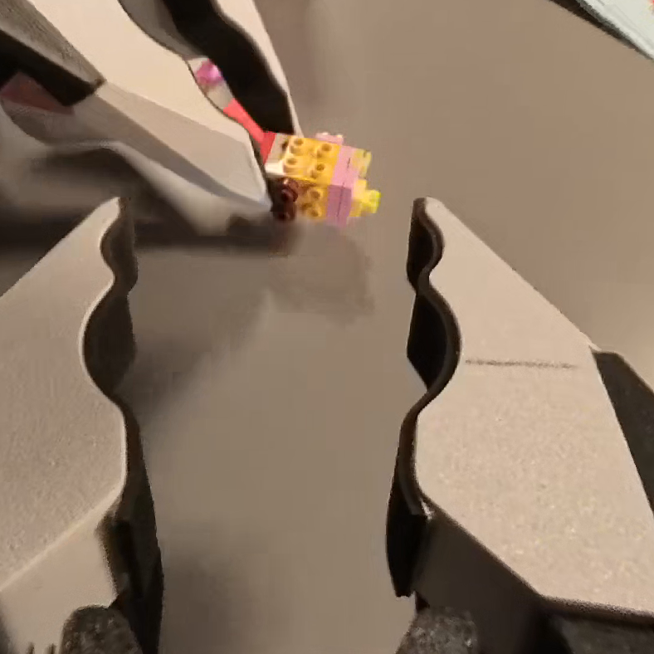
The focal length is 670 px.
> What is the range offset of the point at 139,184 behind the point at 21,449? (in centimetres) Digits only.
12.6
> What is the range offset of the point at 149,190 behind the point at 93,449? (in centimetres) Digits only.
12.5
> What is the range offset of the point at 406,321 behind the point at 259,451? (in centimetres) Digits only.
2.7
> Checking: how far is the point at 562,352 from my camera right now? (in centimetres) Digits only.
9.5
> In the actual world, the point at 406,321 is how far from the point at 93,449? (in centimetres) Digits only.
13.1
